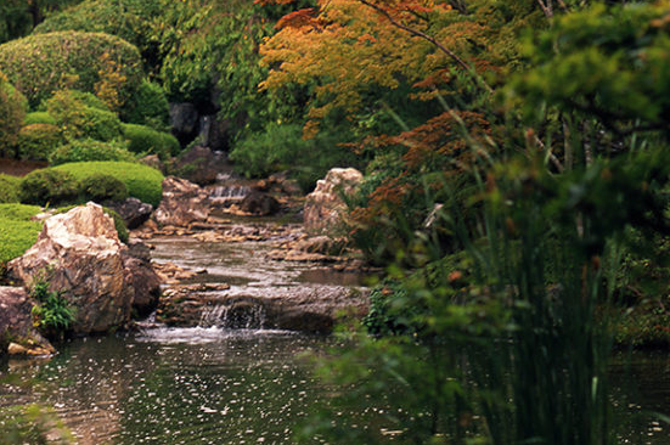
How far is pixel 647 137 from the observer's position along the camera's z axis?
3177mm

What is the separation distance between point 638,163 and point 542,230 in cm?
90

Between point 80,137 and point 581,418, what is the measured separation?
55.5 ft

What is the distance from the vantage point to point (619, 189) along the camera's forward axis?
204 centimetres

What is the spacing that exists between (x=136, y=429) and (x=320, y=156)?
33.9ft

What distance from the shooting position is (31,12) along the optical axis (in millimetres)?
27977

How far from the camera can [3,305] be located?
26.7 feet

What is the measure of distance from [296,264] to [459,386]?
9213 millimetres

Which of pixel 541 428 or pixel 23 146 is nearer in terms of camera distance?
pixel 541 428

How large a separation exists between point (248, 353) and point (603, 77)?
22.3 feet

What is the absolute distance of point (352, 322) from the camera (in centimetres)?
322

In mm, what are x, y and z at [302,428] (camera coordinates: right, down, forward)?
(-94, 561, 2568)

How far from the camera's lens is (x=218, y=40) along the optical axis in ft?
55.3

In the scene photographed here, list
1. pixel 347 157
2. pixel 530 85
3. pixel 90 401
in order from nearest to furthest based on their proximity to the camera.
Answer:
1. pixel 530 85
2. pixel 90 401
3. pixel 347 157

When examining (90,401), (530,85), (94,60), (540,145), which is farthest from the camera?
(94,60)

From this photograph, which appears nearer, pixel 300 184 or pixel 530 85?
pixel 530 85

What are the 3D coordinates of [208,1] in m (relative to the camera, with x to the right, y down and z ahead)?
(-2.34, -4.09, 16.80)

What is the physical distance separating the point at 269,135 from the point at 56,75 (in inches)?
259

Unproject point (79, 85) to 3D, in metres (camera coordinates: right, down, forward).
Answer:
(-6.11, -3.27, 21.48)

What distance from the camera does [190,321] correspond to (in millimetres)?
9660

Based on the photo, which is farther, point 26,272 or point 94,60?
point 94,60

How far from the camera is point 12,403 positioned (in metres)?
6.30

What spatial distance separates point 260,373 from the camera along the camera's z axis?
7.59m
